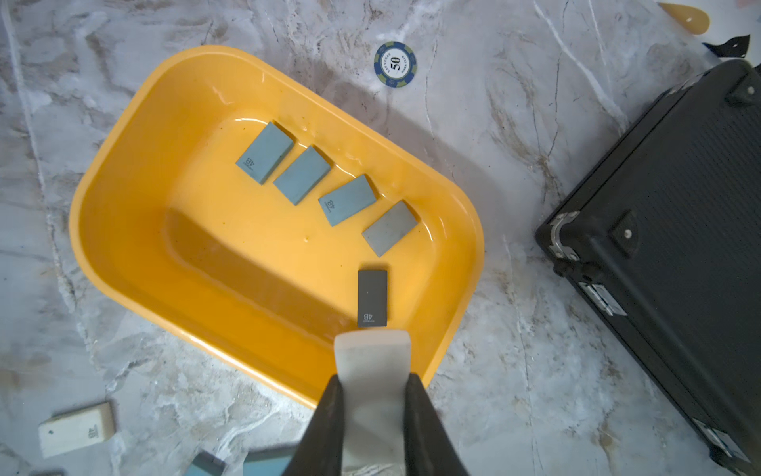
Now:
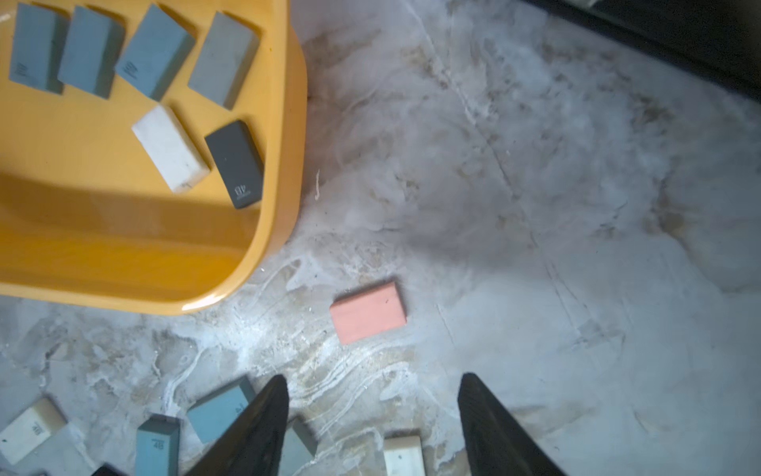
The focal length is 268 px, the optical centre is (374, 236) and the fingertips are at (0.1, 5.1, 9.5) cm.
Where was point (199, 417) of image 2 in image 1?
[249, 472]
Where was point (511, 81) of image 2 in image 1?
[547, 318]
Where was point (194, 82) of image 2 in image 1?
[367, 234]
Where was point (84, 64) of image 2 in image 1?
[297, 183]
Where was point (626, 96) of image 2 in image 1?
[602, 355]
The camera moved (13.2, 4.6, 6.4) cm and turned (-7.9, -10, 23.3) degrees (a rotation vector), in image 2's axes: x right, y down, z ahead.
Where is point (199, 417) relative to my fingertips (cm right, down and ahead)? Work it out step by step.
Same point in image 1: (249, 472)
Lens distortion: small
With the camera's turn undone = (249, 472) rotated by (7.9, 10, -23.3) degrees = (391, 424)
Disparity in x = 391 - 199 = 192 px
Pixels from centre = 391 - 374 = 17 px
Depth = (focal length × move right - pixels from centre × move ahead) / disparity = (268 × 13.2 - 17 × 6.4) / 192 = (3537.6 - 108.8) / 192 = 3428.8 / 192 = 17.9 cm
Right of the camera ≈ -11.7 cm
Down from the camera ≈ 11.3 cm
Offset = (right, down, depth) - fingertips = (-11.7, 11.3, 17.9) - (0.1, 5.1, 9.5) = (-11.8, 6.2, 8.4) cm
Would closing now pinch that exact spot? no
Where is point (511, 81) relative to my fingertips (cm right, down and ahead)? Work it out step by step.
Same point in image 1: (547, 318)
Lens distortion: small
With the camera's turn undone = (547, 318) rotated by (7.9, 10, -23.3) degrees = (632, 195)
Disparity in x = 632 - 511 = 121 px
Pixels from centre = 632 - 374 = 258 px
Depth = (focal length × move right - pixels from centre × move ahead) / disparity = (268 × 13.2 - 258 × 6.4) / 121 = (3537.6 - 1651.2) / 121 = 1886.4 / 121 = 15.6 cm
Right of the camera ≈ 8.0 cm
Down from the camera ≈ -8.4 cm
Offset = (right, down, depth) - fingertips = (8.0, -8.4, 15.6) - (0.1, 5.1, 9.5) = (7.9, -13.5, 6.1) cm
Would closing now pinch that exact spot? no
